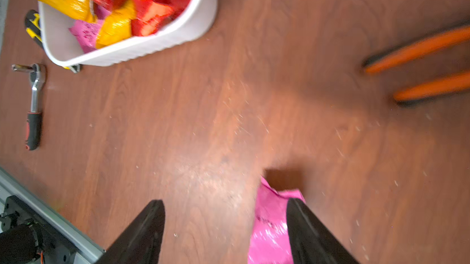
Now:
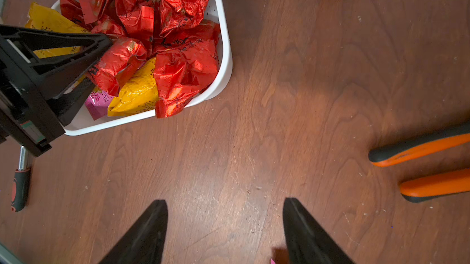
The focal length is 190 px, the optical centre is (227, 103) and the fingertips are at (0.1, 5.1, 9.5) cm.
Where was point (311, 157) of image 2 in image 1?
[303, 76]
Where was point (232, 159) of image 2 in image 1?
[225, 86]
